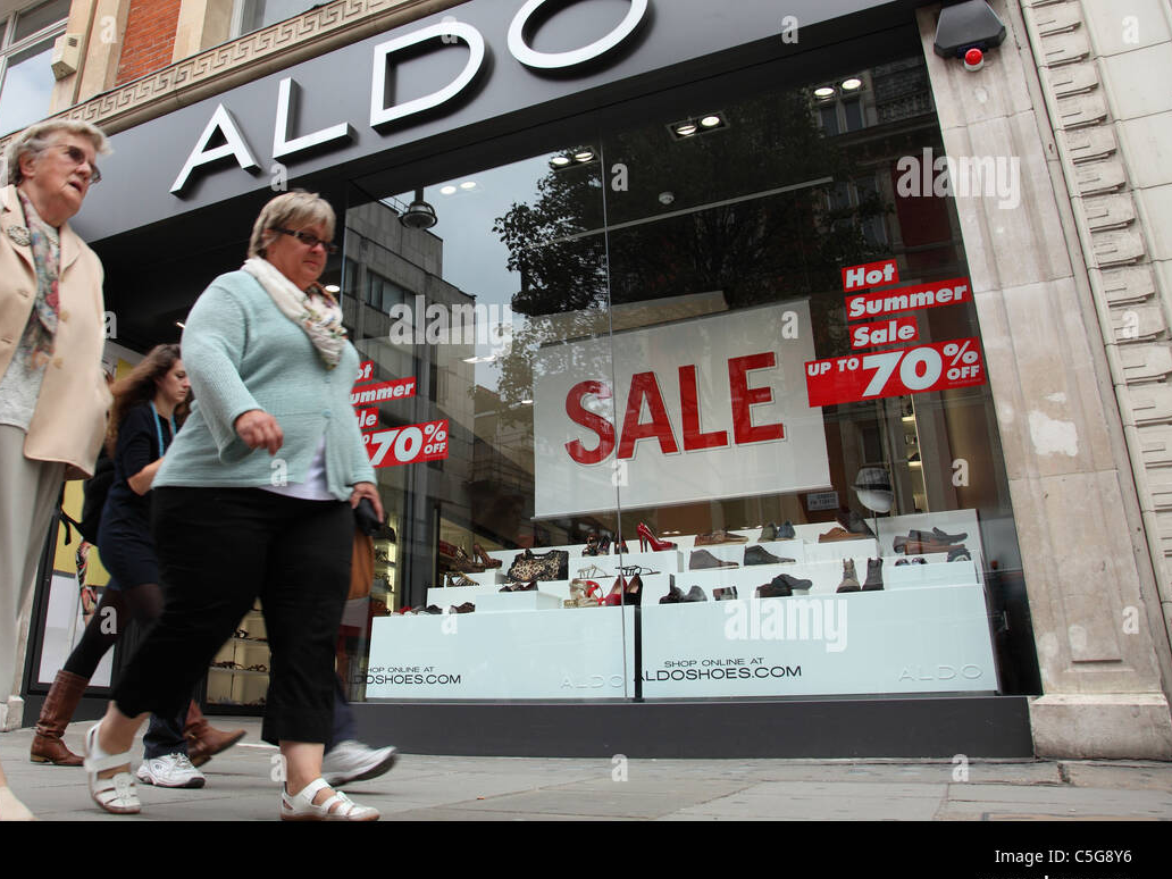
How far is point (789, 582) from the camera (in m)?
5.328
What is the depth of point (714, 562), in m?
5.996
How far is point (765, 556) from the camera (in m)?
5.805
